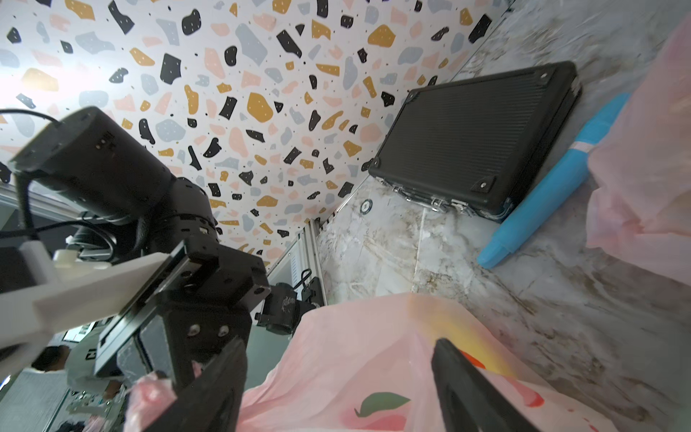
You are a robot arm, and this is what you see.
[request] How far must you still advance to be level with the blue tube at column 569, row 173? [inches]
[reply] 8.4 in forward.
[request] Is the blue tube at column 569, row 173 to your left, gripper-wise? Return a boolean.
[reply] false
